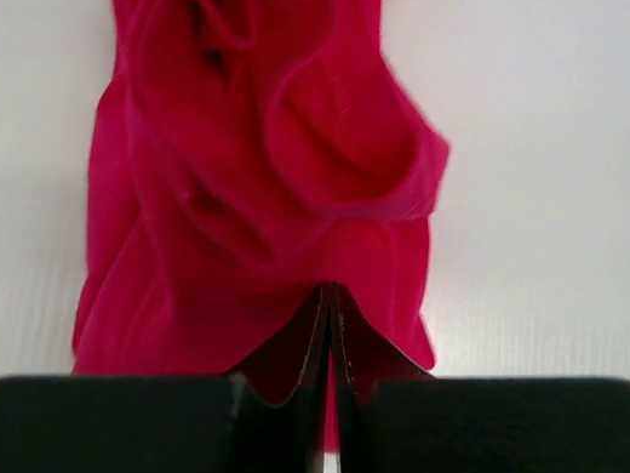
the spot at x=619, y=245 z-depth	23 cm.
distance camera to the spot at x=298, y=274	14 cm.
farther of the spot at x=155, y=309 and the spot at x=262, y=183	The spot at x=155, y=309.
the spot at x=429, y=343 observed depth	20 cm.
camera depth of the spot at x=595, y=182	23 cm.
